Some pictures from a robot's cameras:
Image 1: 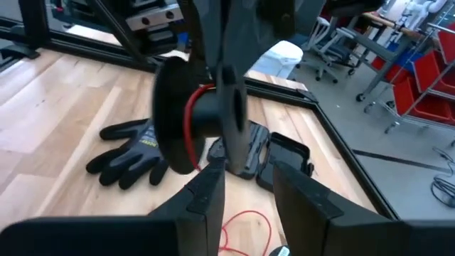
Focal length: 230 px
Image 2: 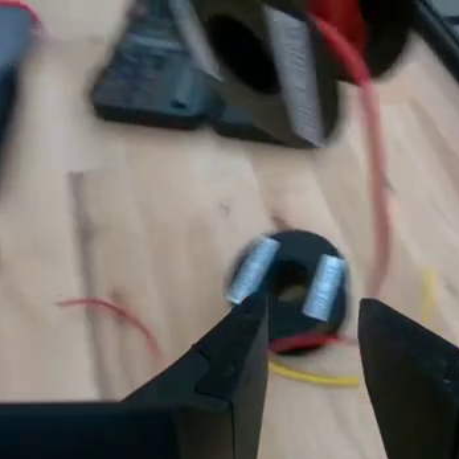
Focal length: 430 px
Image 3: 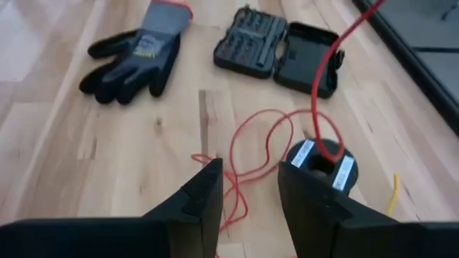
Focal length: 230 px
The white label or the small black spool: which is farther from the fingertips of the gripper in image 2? the small black spool
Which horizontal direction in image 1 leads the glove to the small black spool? right
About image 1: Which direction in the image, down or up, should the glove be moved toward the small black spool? up
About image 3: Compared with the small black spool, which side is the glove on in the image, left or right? left
